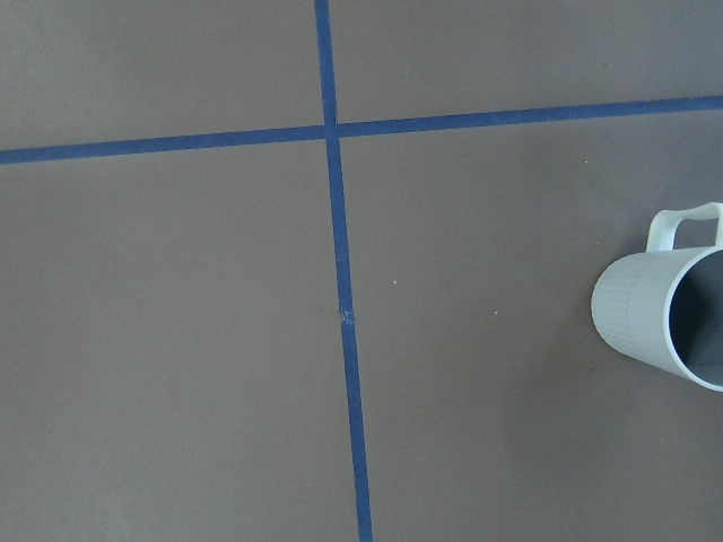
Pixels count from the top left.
Seen from the camera, the point at (x=438, y=518) lies at a depth of 38.7cm.
The point at (x=546, y=207) is at a depth of 38.6cm.
The estimated depth of the point at (x=93, y=400) from the camera is 37.7cm.
The point at (x=79, y=200) sits 37.5cm from the camera.
The real-world distance between the point at (x=93, y=400) and the point at (x=546, y=207) is approximately 35.7cm.
